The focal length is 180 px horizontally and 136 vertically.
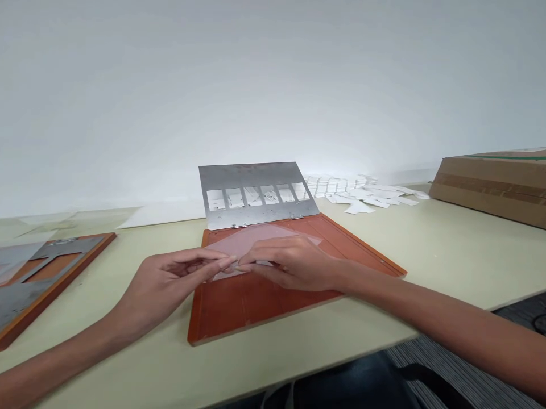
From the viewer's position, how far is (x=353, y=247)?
334 mm

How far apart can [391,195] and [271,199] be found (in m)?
0.44

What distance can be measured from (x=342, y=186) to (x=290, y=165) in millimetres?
256

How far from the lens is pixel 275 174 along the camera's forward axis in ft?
1.72

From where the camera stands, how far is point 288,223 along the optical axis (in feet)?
1.46

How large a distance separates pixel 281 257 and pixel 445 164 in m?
0.69

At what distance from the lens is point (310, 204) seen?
0.49 metres

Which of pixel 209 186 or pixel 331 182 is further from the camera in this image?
pixel 331 182

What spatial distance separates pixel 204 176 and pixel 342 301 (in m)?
0.46

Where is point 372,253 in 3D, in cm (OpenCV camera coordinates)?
(18.2, 11.8, 31.3)

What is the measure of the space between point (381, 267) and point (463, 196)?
0.51 meters

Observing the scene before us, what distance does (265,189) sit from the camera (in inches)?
25.62

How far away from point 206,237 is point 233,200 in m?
0.29

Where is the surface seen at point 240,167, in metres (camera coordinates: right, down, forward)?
(-0.090, -0.140, 0.520)

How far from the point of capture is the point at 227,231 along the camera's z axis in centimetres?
42.3

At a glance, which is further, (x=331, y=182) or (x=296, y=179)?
(x=331, y=182)

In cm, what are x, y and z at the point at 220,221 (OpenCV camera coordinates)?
(-12.1, 5.3, 43.3)

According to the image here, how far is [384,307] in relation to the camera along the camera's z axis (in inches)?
7.53

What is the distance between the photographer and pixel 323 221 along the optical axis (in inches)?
17.59

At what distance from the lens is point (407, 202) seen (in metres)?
0.56
